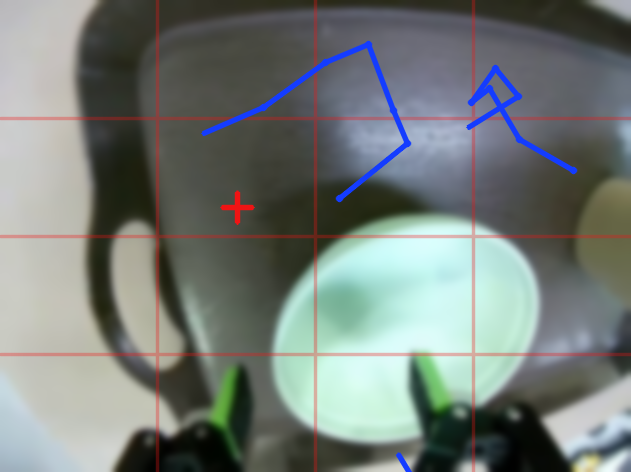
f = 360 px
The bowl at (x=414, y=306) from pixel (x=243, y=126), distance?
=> Roughly 11.6 cm.
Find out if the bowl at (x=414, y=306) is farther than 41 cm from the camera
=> No.
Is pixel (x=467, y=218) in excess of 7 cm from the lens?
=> Yes.
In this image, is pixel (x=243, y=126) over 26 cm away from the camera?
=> No.
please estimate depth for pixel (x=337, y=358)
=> Roughly 17.0 cm.
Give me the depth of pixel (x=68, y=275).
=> Roughly 15.8 cm.
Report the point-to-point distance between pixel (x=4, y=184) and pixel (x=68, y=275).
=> Roughly 6.0 cm.
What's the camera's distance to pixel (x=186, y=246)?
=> Roughly 16.4 cm.
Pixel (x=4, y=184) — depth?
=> Roughly 13.2 cm.
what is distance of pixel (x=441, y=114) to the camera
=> Roughly 15.7 cm.
